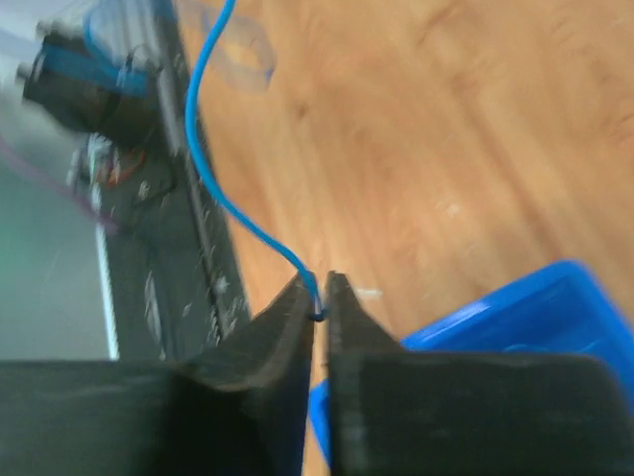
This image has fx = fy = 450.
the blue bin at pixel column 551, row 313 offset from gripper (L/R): Right by 15.1 cm.
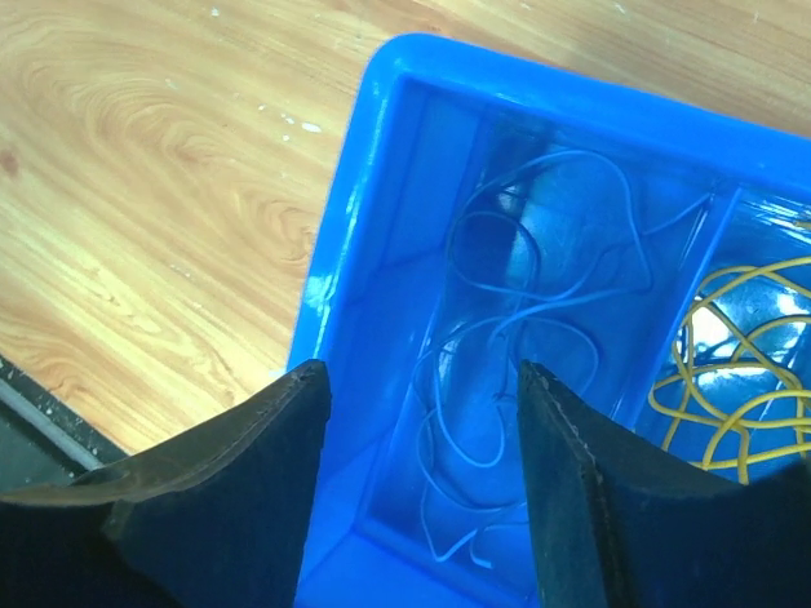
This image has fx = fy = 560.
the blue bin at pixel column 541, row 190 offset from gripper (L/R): Right by 4.3 cm.
